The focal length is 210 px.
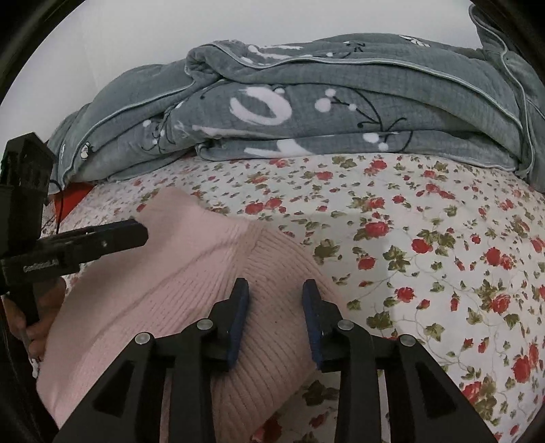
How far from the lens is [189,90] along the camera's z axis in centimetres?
31.3

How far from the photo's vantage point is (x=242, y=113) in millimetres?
276

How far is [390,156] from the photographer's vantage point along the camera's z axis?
23.9cm

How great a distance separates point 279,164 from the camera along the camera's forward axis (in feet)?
0.961

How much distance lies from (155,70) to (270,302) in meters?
0.597

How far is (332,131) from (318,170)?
67 mm

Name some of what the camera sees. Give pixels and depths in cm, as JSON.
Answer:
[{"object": "floral sheet", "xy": [426, 239], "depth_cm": 14.7}]

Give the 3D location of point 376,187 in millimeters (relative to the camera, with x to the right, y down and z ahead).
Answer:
(112, -50, 212)

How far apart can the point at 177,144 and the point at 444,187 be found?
44.3cm

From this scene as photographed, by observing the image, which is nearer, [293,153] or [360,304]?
[360,304]

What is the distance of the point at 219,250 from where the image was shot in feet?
0.509

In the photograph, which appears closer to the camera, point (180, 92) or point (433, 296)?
point (433, 296)

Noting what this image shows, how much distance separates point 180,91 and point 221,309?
0.433 metres

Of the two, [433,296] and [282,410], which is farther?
[433,296]

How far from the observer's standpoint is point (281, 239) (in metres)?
0.152

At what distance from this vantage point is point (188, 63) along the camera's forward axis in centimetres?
30.1

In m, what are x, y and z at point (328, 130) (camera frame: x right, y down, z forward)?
(0.073, -0.143, 0.264)

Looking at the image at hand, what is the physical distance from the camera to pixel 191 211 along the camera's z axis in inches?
7.77
